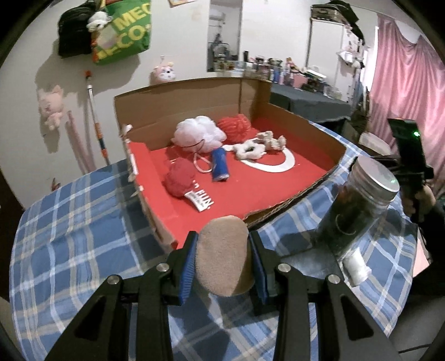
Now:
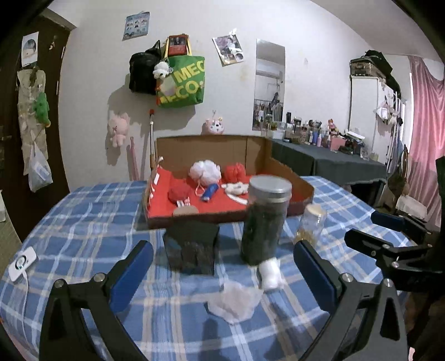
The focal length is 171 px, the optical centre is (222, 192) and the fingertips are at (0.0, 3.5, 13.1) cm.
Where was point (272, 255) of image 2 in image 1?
[357, 246]
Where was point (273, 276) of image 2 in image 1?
[361, 269]
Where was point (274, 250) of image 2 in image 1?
[359, 241]
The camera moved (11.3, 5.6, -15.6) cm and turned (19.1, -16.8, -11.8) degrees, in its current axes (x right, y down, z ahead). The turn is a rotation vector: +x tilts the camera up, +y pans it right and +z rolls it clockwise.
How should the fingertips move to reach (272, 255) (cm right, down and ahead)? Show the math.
Match in image 1: (357, 246)
Lens distortion: too large to triangulate
Depth ≈ 24.3 cm
Right of the camera ≈ 7.7 cm
Down from the camera ≈ 9.7 cm
Offset = (right, down, depth) - fingertips = (7.7, 9.7, 24.3) - (0.0, 3.5, 13.1) = (7.7, 6.2, 11.2) cm
Between the fingers? no
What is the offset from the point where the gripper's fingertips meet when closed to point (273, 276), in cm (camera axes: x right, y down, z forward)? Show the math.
Match in image 1: (361, 269)
Lens distortion: too large to triangulate
Depth ≈ 20.3 cm
Right of the camera ≈ 6.8 cm
Down from the camera ≈ 11.4 cm
Offset = (right, down, depth) - fingertips = (6.8, 11.4, 20.3) - (0.0, 3.5, 13.1) = (6.8, 7.9, 7.2) cm
Between the fingers? no
